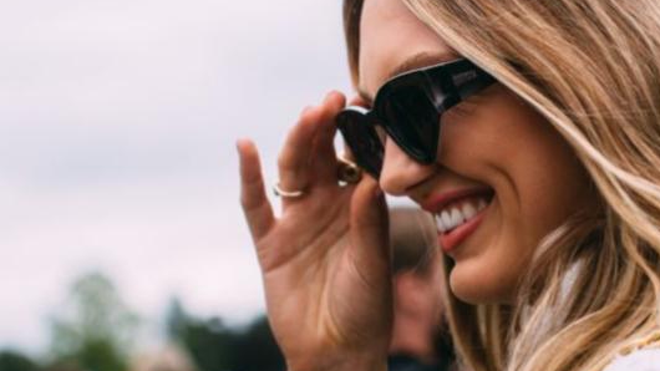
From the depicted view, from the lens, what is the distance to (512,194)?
61.7 inches

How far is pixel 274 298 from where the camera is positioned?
7.23ft

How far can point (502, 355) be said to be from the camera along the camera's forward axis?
2.02 m

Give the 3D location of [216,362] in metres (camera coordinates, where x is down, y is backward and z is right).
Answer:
(9.00, -69.31, -5.76)

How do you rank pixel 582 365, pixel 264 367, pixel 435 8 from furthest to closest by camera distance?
pixel 264 367
pixel 435 8
pixel 582 365

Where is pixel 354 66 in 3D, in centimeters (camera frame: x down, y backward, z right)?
(-18, -204, 4)

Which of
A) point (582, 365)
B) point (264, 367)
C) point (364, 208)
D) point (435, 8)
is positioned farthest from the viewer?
point (264, 367)

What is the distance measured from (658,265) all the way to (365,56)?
52 centimetres

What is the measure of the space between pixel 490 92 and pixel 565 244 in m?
0.20

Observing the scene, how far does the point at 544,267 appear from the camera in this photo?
1554 millimetres

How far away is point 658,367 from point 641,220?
0.23 metres

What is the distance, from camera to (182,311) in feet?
257

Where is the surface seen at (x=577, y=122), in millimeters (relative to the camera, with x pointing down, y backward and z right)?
(-69, -1464, 270)

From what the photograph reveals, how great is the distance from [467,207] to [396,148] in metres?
0.13

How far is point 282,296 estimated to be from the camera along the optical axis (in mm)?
2200

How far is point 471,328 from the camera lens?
2.06m

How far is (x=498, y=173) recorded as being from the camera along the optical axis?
1574mm

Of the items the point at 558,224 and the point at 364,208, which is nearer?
the point at 558,224

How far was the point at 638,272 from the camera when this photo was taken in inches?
55.0

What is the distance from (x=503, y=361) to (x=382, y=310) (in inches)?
9.2

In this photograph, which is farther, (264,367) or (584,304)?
(264,367)

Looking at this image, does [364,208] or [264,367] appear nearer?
[364,208]

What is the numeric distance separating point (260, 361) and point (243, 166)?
535cm
